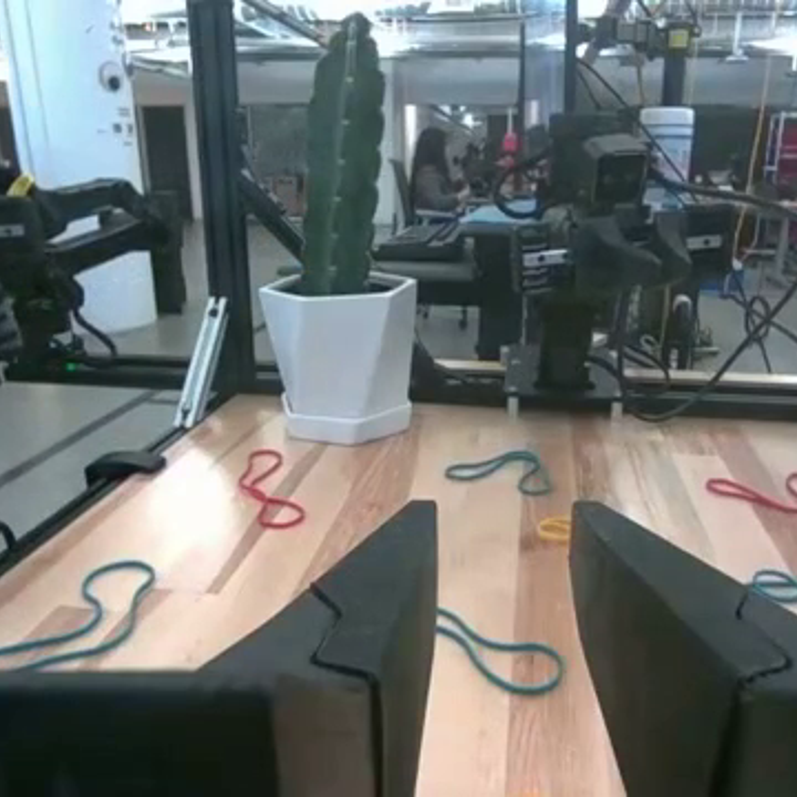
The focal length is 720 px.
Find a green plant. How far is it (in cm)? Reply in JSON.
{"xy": [342, 114], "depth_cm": 59.8}
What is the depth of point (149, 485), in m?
0.574
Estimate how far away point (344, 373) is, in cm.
63.9
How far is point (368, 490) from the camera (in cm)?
57.1
